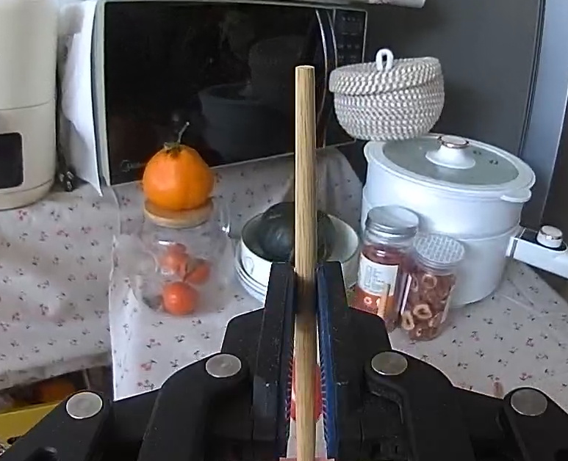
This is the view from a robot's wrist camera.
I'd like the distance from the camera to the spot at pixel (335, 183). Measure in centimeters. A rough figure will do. 87cm
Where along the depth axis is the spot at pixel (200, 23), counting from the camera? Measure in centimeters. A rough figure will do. 55cm
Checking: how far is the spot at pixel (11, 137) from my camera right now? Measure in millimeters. 510mm
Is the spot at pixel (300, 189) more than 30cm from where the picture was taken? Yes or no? No
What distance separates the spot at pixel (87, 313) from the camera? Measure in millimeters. 652mm
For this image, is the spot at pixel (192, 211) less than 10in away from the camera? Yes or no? No
